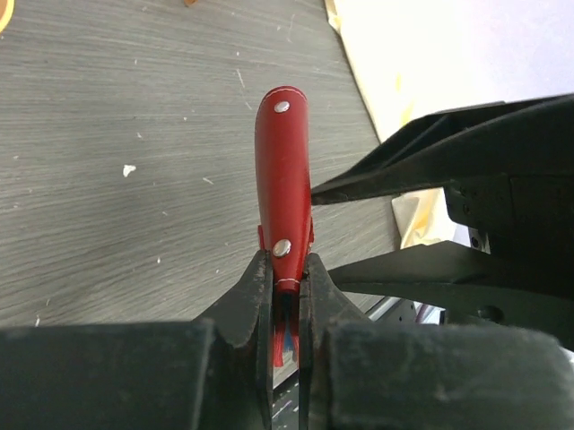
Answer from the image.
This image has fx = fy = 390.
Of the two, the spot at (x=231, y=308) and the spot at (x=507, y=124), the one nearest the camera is the spot at (x=231, y=308).
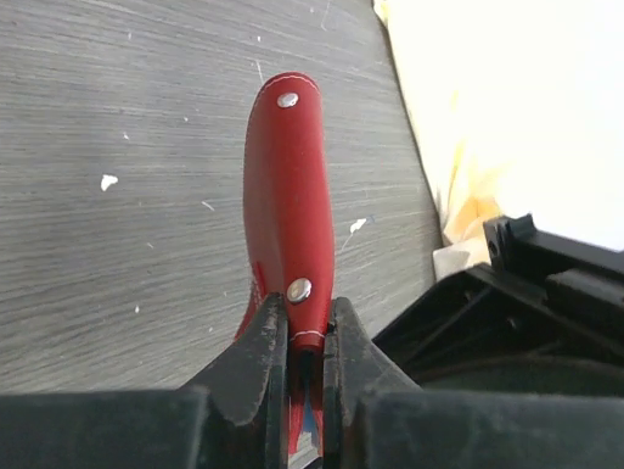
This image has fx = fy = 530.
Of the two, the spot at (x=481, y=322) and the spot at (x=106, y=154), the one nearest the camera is the spot at (x=481, y=322).
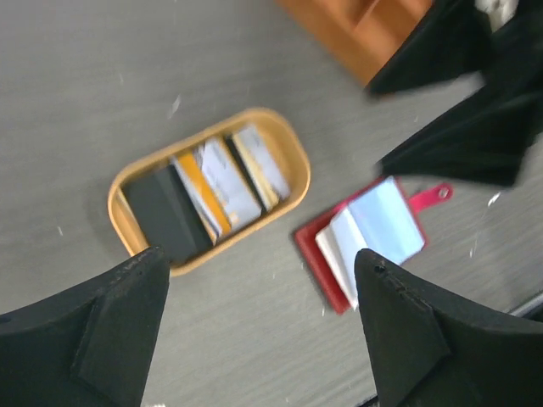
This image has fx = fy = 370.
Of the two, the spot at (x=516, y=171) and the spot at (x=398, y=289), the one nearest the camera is the spot at (x=398, y=289).
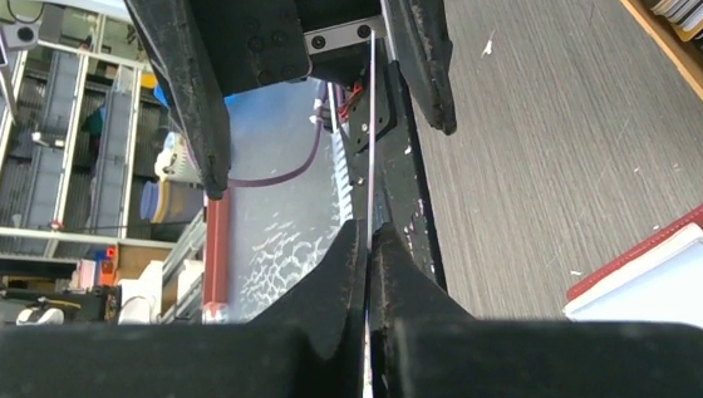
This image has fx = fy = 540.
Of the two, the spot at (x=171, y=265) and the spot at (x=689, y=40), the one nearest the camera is the spot at (x=689, y=40).
